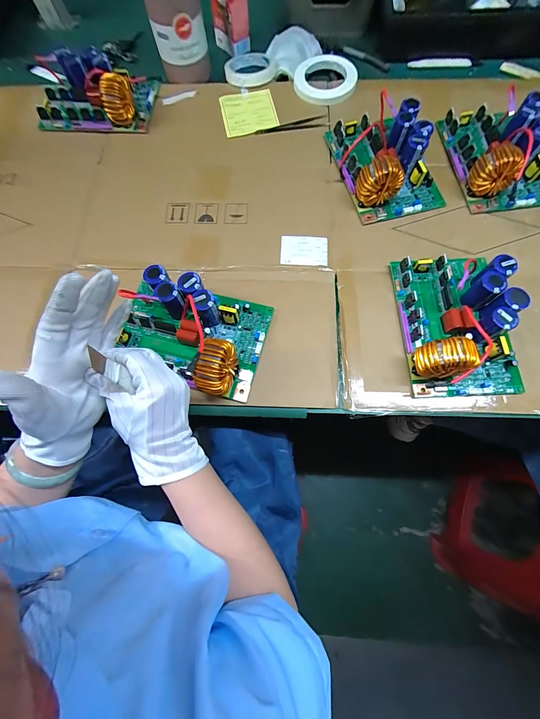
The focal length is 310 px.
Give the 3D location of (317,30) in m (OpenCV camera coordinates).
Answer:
(0.094, -0.651, 0.612)

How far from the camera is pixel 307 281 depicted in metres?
0.453

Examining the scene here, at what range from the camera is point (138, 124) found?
518mm

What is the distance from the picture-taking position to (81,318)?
0.268 metres

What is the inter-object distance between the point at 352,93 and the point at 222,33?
10.47 inches

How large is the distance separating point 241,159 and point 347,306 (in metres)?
0.330

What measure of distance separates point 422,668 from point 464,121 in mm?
1316

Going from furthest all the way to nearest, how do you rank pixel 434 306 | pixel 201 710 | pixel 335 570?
pixel 335 570
pixel 434 306
pixel 201 710

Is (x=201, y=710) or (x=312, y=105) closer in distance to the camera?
(x=201, y=710)

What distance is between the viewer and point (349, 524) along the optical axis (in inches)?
38.99

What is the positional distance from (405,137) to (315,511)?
991 mm

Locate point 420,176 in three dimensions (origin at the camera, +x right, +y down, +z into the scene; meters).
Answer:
(0.231, -0.282, 0.477)

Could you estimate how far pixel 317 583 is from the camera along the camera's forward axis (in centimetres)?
94.3

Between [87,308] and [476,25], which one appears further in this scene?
[476,25]

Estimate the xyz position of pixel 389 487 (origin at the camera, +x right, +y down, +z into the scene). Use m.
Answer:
(0.388, 0.416, 1.004)

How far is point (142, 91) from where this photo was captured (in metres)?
0.528

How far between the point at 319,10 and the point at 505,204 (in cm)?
49.6

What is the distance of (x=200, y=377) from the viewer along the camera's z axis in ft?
1.133

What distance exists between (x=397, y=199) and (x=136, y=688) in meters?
0.603

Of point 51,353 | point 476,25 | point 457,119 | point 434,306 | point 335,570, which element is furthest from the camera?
point 335,570

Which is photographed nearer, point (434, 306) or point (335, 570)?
point (434, 306)

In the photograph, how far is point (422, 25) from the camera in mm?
556

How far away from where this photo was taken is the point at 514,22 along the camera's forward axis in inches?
21.95
